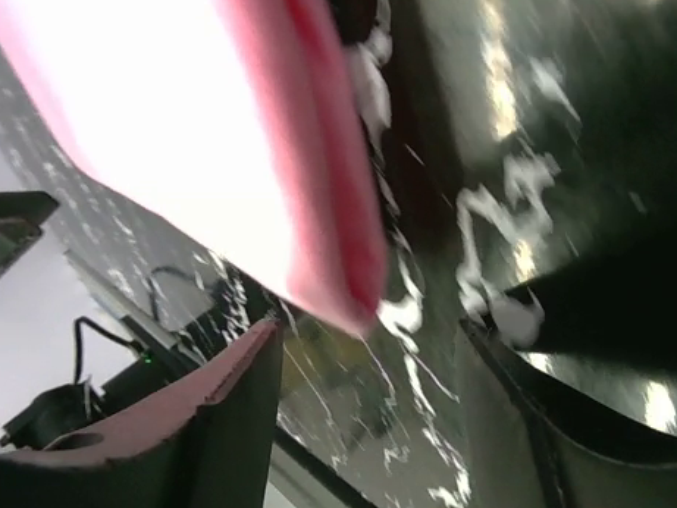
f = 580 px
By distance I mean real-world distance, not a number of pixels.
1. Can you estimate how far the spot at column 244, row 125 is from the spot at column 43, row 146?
38.7 cm.
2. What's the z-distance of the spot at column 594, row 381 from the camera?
12.1 cm.
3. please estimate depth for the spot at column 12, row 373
82.0 cm.
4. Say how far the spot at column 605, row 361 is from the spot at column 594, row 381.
0.8 cm.
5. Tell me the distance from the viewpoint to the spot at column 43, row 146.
45.7 cm.
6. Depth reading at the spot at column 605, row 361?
11.5 cm.
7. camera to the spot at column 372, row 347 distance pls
20.1 cm.
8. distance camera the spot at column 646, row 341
10.3 cm.
